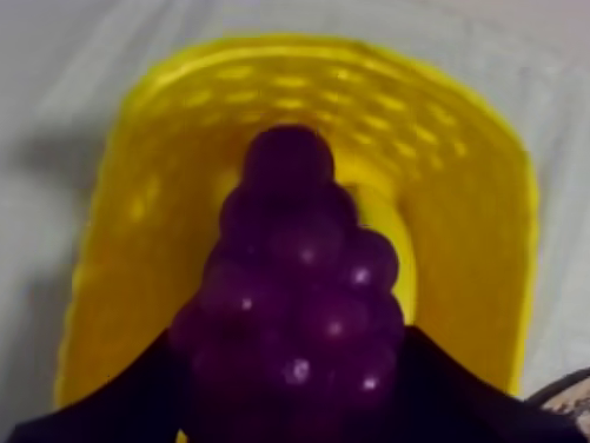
How far does the camera sit from the spot at pixel (x=567, y=206)? Use millimetres. about 340 millimetres
Given the spot at pixel (x=55, y=78) and the basket at (x=474, y=236), return the one farther from the camera. the spot at pixel (x=55, y=78)
I want to know how far the spot at pixel (x=410, y=116) is from the camera. Use millimetres. about 244 millimetres
the camera and the spot at pixel (x=430, y=130) less than 100 millimetres apart? no
How far is the spot at pixel (x=410, y=116) to the basket at (x=474, y=236)? Use millimetres. about 75 millimetres
Judging by depth only, is the spot at pixel (x=81, y=71) nearer to the viewer than the spot at pixel (x=413, y=166)? no
Compute the depth of the spot at pixel (x=5, y=304) in camera coordinates. Use millimetres. about 284 millimetres
Based on this photo, what's the distance between the spot at pixel (x=430, y=130) and the spot at pixel (x=413, y=166)? Use millimetres. about 30 millimetres
